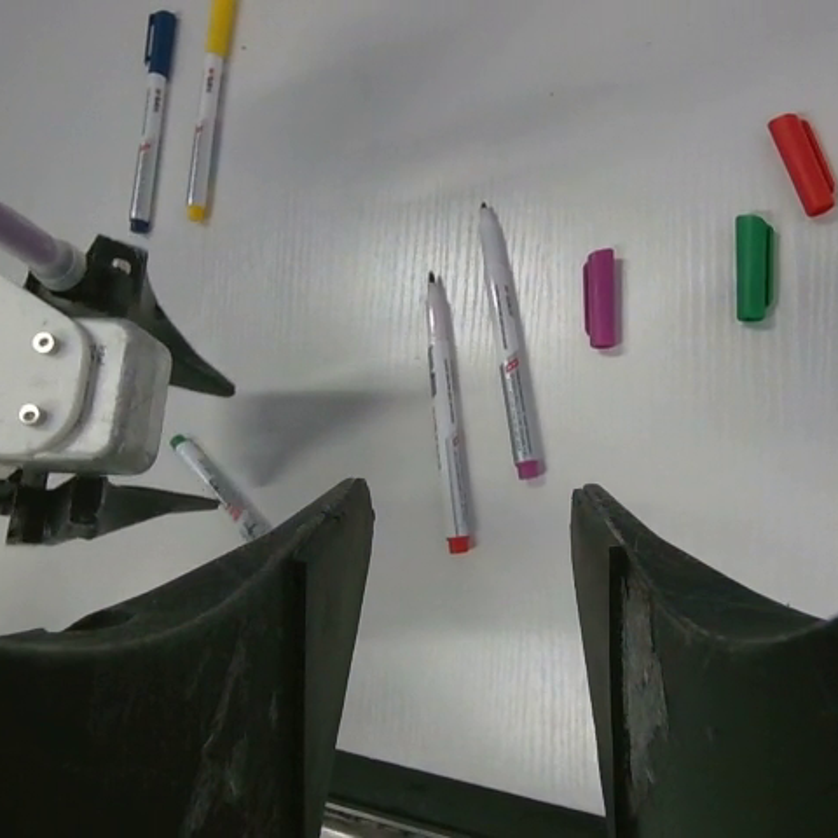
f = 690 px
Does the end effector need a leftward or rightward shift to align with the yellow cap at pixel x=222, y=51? My answer: left.
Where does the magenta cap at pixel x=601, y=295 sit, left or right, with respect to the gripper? For the magenta cap at pixel x=601, y=295, it's right.
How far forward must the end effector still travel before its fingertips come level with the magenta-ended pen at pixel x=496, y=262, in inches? Still 7.0 inches.
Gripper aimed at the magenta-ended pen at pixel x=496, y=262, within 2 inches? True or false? false
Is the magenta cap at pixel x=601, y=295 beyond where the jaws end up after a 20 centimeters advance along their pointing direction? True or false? false
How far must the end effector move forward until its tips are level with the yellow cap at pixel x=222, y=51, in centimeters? 34.1 centimeters ahead.
